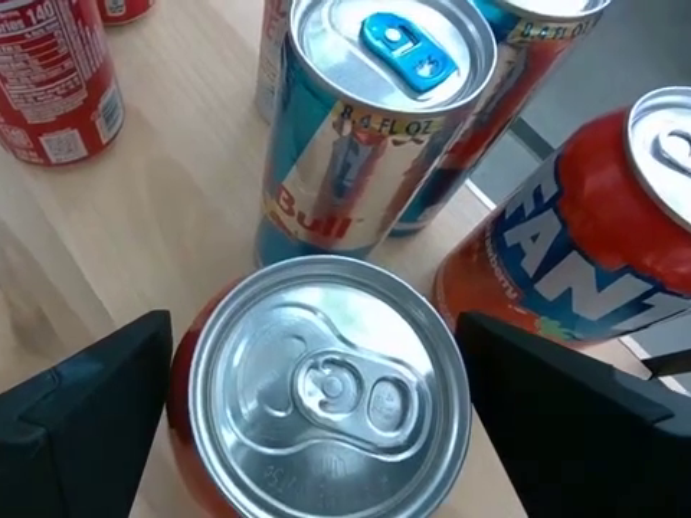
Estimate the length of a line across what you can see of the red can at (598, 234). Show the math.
Actual span ≈ 6.4 cm
Endpoints: (568, 140), (630, 332)
Span in pixels = √((630 − 568)² + (332 − 140)²) = 202 px
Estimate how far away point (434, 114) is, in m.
0.104
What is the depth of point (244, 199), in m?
0.244
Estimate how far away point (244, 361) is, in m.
0.085
